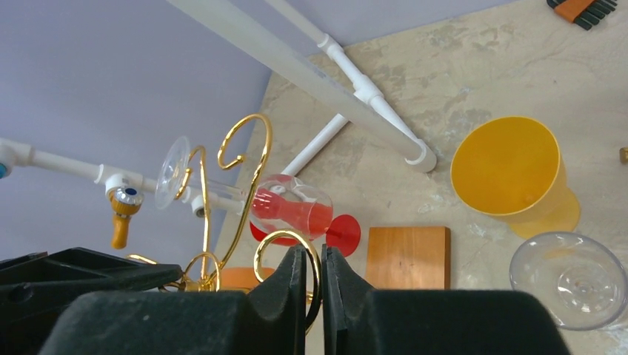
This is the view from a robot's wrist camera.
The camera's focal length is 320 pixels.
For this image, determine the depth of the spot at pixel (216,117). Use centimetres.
About 82.1 centimetres.
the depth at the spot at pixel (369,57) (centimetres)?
About 64.2 centimetres.
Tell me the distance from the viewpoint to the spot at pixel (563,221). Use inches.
About 13.8 inches.
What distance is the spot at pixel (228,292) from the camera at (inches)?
About 1.3 inches.
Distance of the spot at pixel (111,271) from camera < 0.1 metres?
No.
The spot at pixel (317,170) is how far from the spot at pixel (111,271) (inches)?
About 18.3 inches.
